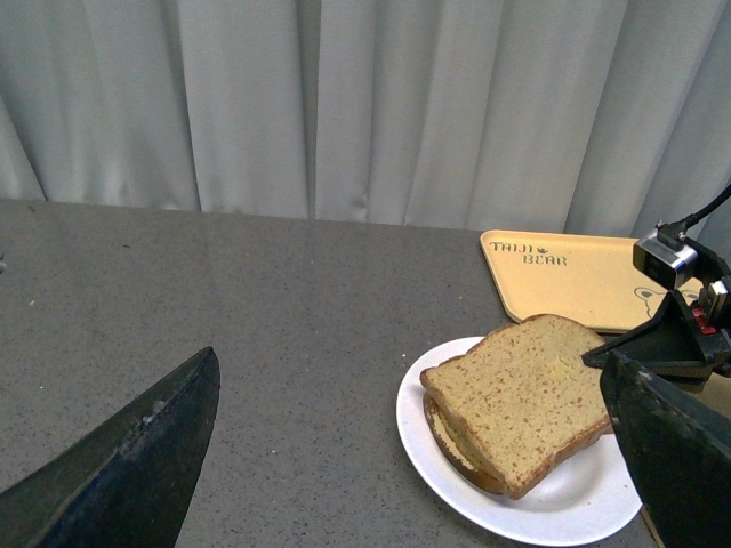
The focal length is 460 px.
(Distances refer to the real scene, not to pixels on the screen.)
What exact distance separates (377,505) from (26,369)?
36.2 centimetres

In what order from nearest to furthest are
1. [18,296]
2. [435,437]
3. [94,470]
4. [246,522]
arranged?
[94,470], [246,522], [435,437], [18,296]

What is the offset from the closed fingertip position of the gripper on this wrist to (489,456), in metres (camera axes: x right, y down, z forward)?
(0.079, 0.108, 0.225)

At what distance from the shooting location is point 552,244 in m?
0.71

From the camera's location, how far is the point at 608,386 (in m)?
0.10

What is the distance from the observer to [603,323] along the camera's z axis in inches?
21.52

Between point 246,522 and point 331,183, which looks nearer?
point 246,522

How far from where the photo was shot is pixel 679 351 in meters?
0.34

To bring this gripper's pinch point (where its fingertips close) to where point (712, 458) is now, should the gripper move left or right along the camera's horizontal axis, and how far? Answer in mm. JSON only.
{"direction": "right", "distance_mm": 44}

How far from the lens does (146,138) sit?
2.228 ft

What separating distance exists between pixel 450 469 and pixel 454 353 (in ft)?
0.41

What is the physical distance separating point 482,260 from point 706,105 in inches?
14.63

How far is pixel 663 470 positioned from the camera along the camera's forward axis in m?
0.08

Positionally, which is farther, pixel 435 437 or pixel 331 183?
pixel 331 183

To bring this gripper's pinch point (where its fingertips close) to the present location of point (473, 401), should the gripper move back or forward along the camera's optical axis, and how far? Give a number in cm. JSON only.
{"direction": "forward", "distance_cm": 25.6}

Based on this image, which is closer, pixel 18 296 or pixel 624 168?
pixel 18 296

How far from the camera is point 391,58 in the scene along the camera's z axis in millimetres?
600

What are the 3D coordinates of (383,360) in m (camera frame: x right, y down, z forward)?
(0.019, 0.082, 0.473)

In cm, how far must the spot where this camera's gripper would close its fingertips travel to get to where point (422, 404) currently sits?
31.1

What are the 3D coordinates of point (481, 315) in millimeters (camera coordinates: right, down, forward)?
(140, 42, 549)

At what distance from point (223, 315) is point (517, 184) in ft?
1.51

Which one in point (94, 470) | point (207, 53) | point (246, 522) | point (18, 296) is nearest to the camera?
point (94, 470)

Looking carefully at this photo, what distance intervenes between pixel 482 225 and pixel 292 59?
0.37 metres

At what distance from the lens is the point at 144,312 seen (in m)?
0.52

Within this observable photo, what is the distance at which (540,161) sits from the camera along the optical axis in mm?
658

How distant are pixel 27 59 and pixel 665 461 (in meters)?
0.83

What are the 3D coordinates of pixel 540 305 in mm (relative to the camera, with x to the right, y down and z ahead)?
(221, 31, 571)
